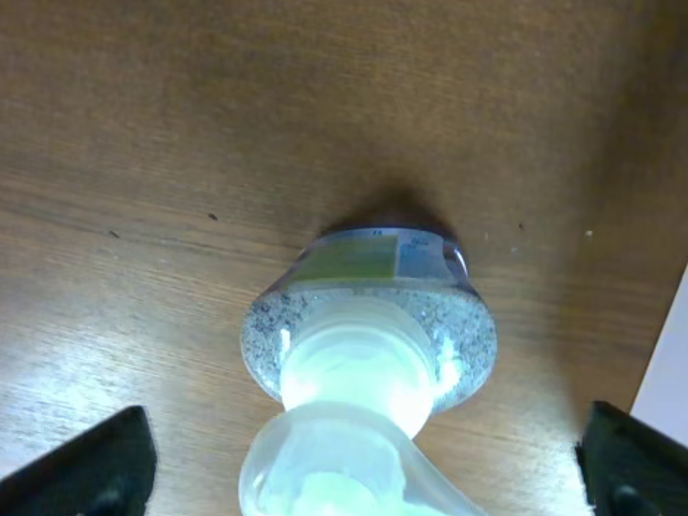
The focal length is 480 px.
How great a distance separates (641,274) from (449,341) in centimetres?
13.5

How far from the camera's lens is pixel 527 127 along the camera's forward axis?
8.61 inches

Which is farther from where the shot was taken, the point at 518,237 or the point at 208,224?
the point at 208,224

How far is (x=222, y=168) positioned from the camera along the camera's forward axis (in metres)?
0.247

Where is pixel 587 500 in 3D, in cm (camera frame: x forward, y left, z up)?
(26.0, -13.8, -13.8)

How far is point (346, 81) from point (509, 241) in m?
0.111

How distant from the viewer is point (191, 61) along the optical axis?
0.776 ft

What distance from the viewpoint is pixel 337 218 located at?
243mm

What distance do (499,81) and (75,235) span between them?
235 millimetres

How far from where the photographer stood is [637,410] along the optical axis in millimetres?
237

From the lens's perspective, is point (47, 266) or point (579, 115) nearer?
point (579, 115)

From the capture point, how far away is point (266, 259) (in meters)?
0.255

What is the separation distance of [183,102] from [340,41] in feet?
0.275

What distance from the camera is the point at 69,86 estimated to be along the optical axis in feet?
0.817

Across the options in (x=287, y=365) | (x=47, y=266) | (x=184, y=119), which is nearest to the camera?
(x=287, y=365)

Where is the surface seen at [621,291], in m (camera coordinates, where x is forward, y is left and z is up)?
(0.230, -0.139, -0.017)

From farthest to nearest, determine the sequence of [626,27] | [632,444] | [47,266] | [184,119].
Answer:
[47,266] > [184,119] > [626,27] > [632,444]

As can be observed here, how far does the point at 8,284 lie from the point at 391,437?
0.268m

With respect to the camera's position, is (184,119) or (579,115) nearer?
(579,115)

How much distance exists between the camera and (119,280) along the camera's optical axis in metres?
0.271

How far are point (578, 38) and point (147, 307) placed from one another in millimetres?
257

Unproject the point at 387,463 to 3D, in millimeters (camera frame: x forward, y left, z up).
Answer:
(106, -10, -46)

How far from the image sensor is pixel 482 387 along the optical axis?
0.253 meters
